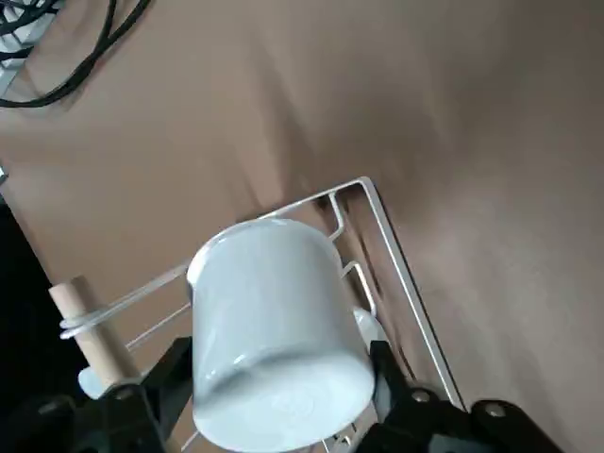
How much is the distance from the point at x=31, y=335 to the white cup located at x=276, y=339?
roughly 53 cm

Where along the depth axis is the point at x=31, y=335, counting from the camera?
I'd say 49 cm.

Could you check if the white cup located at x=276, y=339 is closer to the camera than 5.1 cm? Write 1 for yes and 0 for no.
0

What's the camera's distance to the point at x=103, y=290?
Estimated at 45 cm.

